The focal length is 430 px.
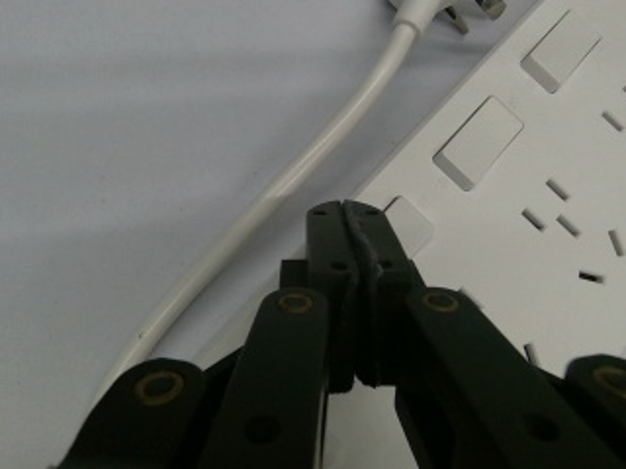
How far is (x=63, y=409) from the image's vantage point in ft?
0.39

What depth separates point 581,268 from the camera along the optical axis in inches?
4.71

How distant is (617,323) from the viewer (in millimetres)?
118

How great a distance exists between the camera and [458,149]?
0.391 ft

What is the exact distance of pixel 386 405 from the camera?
0.298 ft

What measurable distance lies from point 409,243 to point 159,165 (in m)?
0.08

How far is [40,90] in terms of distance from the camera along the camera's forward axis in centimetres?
13.2

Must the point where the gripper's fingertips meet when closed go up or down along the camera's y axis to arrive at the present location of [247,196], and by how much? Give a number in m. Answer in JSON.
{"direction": "up", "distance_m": 0.020}

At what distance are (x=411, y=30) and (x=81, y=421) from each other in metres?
0.15

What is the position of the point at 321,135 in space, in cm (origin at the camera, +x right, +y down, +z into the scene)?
(0.3, -2.9, 12.4)

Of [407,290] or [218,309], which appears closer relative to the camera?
[407,290]

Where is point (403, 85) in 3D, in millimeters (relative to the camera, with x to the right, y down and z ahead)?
(32, -53, 151)

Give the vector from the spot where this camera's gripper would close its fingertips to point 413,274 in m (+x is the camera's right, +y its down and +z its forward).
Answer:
(0.010, 0.000, -0.031)

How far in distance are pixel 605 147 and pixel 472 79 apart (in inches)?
1.79

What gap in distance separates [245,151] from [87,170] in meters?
0.05

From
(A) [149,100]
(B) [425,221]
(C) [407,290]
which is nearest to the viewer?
(C) [407,290]

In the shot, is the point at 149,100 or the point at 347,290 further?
the point at 149,100

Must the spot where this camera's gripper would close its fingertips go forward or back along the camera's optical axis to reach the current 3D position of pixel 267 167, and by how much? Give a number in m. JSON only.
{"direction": "forward", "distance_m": 0.025}

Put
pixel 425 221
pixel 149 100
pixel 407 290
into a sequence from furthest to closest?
pixel 149 100 → pixel 425 221 → pixel 407 290

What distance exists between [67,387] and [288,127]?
0.337 feet

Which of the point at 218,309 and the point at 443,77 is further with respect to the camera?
the point at 443,77

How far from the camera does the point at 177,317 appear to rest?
124 millimetres

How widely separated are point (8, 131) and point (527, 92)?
0.16 meters

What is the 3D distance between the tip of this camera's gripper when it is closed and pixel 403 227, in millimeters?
18

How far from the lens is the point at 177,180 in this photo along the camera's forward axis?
0.13 metres

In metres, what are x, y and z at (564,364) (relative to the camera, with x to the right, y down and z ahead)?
(0.068, 0.035, 0.114)

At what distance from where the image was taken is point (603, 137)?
128 mm
